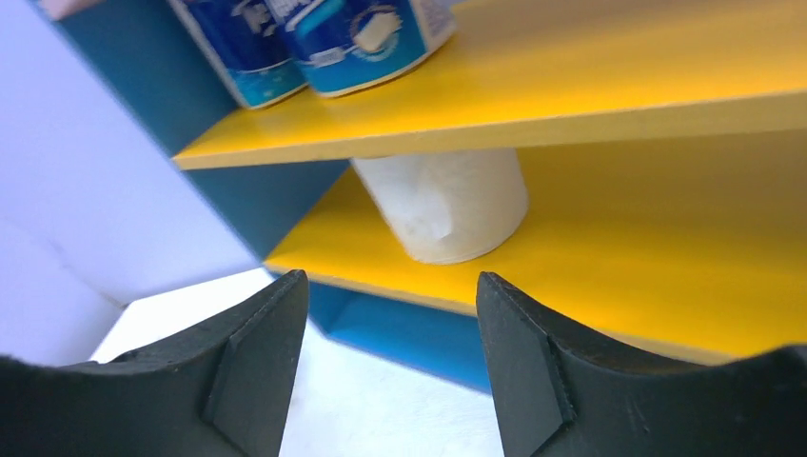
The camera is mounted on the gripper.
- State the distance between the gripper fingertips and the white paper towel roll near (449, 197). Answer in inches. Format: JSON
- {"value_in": 5.1}
